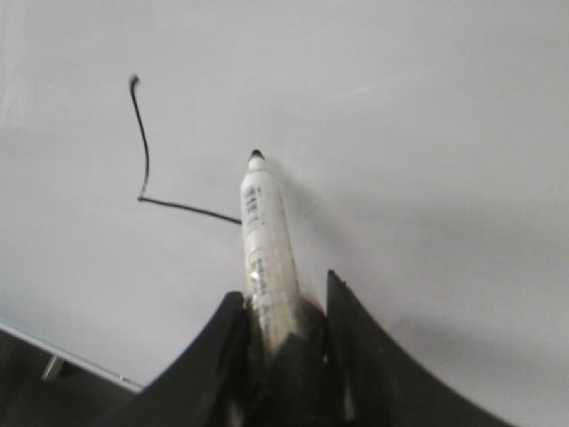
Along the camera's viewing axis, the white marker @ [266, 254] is 5.0 in out.
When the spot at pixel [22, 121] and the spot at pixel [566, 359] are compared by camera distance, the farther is the spot at pixel [22, 121].
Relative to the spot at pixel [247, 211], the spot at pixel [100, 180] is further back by 4.8 in.
